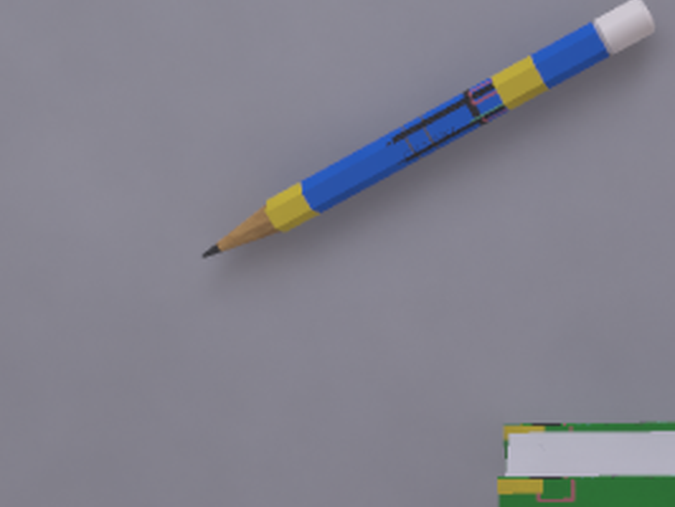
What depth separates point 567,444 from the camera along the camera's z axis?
225 mm

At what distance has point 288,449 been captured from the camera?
25.2 centimetres

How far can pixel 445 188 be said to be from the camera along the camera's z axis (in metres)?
0.221

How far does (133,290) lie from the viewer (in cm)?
24.8

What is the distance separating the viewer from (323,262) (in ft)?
0.767

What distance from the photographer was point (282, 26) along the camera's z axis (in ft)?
0.716
